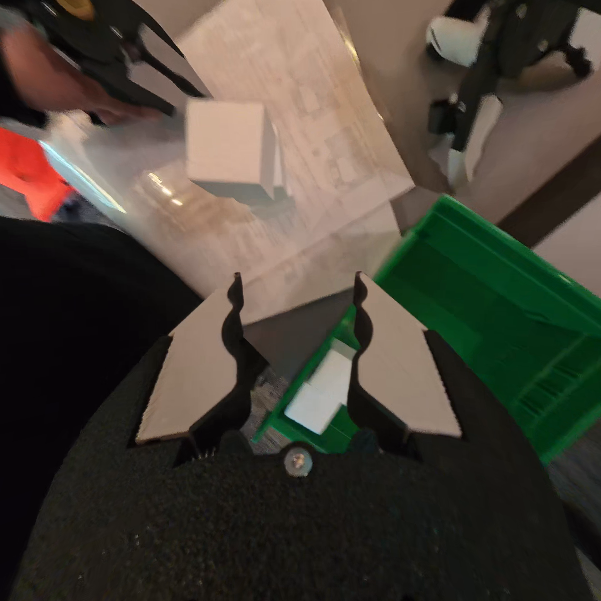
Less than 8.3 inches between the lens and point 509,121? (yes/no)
No.
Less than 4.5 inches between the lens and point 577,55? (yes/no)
No.
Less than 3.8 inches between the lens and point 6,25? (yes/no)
No.
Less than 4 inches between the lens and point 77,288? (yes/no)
No.
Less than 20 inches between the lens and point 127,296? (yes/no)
Yes.
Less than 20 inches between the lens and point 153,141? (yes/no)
Yes.
